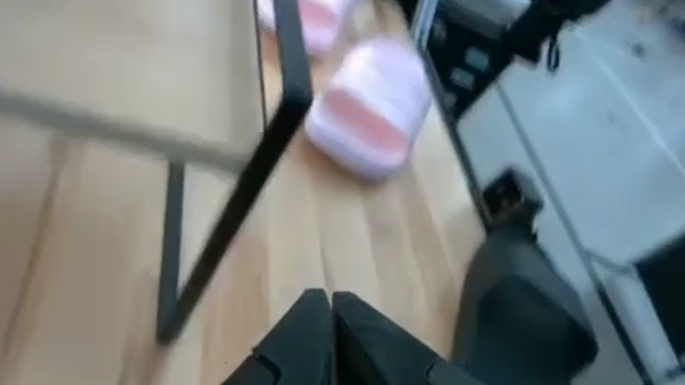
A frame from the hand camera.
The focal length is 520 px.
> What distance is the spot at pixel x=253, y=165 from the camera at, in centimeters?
Around 19.0 centimeters
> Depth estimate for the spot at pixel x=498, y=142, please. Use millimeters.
Around 2628 millimeters
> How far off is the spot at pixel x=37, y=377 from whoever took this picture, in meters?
Around 0.217 meters
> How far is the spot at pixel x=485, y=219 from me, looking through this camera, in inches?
Around 19.5 inches
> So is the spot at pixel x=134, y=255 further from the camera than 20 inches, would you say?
No
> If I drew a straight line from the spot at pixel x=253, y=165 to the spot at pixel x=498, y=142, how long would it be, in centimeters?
Around 256.8 centimeters
